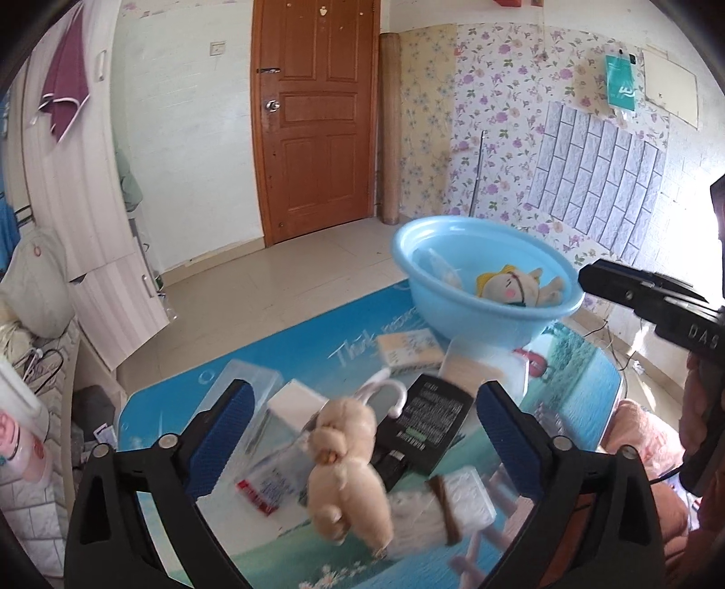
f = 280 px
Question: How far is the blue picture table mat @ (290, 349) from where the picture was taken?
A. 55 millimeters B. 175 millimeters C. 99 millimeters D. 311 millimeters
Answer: D. 311 millimeters

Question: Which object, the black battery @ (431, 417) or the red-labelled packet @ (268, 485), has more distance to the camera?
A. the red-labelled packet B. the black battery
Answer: B. the black battery

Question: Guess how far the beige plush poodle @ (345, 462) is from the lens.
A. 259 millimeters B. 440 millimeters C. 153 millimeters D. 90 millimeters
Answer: C. 153 millimeters

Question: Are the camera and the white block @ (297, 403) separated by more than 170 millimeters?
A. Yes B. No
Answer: A. Yes

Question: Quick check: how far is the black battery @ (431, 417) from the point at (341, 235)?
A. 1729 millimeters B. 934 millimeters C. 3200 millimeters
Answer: A. 1729 millimeters

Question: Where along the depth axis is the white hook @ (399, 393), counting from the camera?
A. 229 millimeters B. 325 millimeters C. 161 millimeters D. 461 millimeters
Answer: A. 229 millimeters

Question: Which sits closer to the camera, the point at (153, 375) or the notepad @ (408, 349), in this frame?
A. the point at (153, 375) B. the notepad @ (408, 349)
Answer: B. the notepad @ (408, 349)

